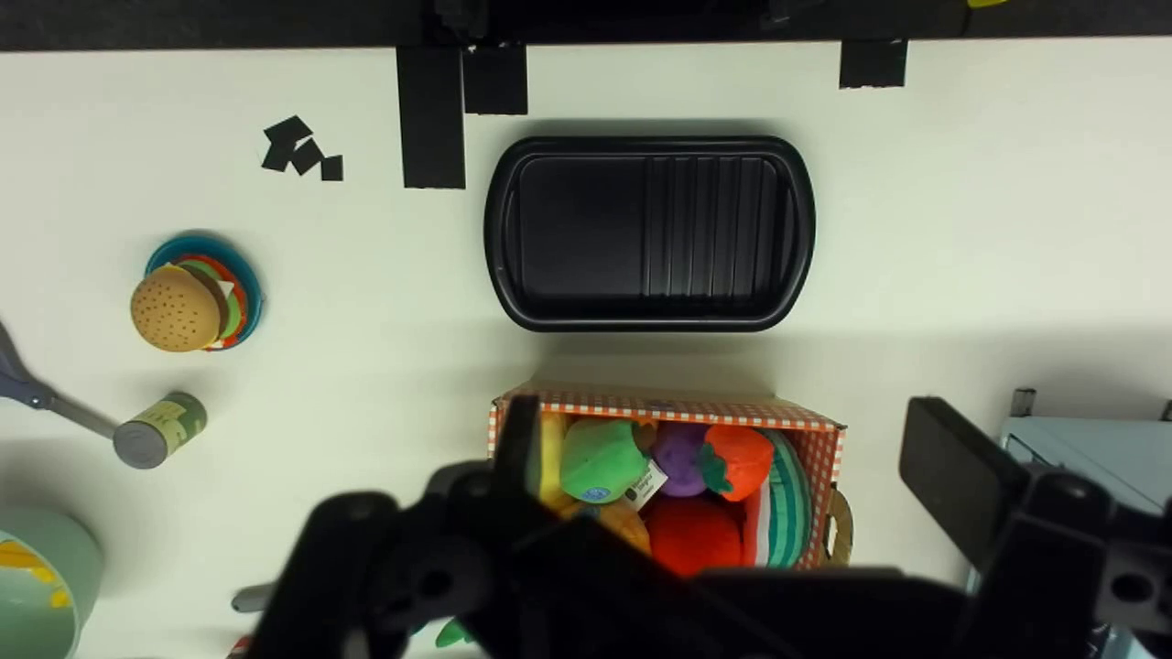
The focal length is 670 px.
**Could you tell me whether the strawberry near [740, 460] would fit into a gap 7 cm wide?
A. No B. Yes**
B

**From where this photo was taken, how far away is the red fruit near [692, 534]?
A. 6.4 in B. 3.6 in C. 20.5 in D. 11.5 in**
C

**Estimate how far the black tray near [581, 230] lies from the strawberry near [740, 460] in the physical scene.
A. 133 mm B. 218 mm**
B

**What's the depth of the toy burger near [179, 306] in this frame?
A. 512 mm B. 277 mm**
A

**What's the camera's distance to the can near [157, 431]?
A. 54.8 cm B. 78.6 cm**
A

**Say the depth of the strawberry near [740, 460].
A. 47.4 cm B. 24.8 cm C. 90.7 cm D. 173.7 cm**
A

